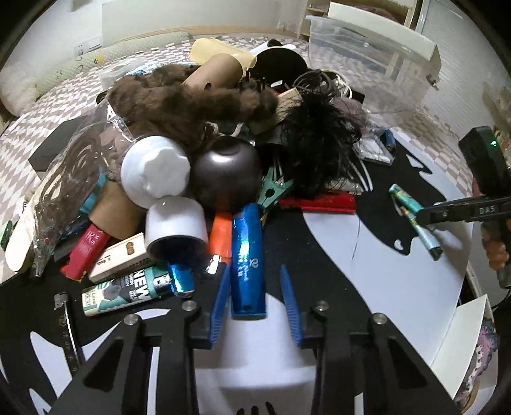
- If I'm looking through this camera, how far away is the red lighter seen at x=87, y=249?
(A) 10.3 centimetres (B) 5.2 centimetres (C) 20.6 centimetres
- (A)
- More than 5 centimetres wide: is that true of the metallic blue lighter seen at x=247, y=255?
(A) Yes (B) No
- (B)
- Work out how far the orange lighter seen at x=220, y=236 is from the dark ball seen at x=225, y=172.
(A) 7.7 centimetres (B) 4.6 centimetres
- (B)
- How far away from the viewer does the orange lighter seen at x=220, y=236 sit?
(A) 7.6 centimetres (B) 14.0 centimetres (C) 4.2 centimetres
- (B)
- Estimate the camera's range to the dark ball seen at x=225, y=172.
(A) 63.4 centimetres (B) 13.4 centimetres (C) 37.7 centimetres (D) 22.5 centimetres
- (B)
